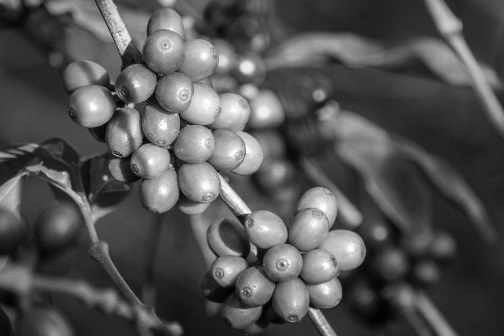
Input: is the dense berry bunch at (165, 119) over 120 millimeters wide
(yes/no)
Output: no
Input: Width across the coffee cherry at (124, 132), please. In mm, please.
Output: 11
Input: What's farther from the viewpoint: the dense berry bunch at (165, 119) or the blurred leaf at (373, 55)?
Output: blurred leaf
